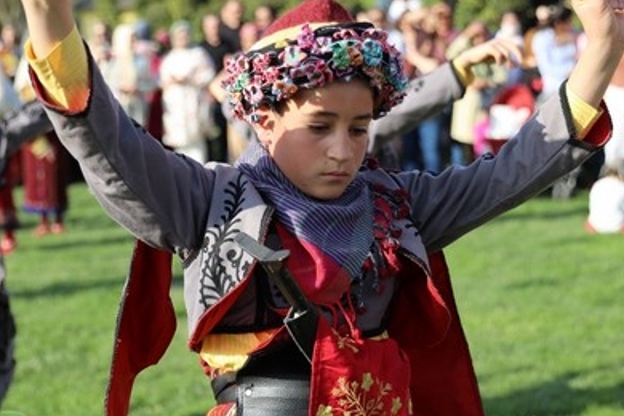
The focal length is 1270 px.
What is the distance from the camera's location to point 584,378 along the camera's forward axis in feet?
23.0

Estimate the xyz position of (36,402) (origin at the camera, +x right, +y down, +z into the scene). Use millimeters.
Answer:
(-1536, 1082, 7068)

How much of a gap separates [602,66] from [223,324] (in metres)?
1.03

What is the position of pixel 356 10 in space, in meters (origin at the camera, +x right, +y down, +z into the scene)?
(0.74, -3.32, 21.37)

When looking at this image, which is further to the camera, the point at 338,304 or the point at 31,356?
the point at 31,356

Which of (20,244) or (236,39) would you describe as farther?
(236,39)

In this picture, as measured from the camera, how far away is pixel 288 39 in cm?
284

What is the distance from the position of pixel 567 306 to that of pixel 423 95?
4.52 metres

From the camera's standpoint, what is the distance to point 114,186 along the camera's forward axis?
2583 mm

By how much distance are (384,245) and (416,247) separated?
3.5 inches

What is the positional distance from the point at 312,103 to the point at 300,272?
375 mm

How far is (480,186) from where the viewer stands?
3059 millimetres

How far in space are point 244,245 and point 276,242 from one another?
0.16m

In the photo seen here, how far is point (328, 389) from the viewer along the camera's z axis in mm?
2790

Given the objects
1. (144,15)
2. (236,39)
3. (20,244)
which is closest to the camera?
(20,244)

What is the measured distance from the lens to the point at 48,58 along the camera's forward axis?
2.39 m

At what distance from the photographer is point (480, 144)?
13.9 meters

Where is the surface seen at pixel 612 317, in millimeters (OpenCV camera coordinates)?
(1966, 718, 8320)

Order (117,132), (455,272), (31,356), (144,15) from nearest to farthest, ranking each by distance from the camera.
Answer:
1. (117,132)
2. (31,356)
3. (455,272)
4. (144,15)

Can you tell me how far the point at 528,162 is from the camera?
297 centimetres

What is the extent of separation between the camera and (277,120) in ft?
9.47

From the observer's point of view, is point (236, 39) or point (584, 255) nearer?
point (584, 255)

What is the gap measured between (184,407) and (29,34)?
4722 millimetres
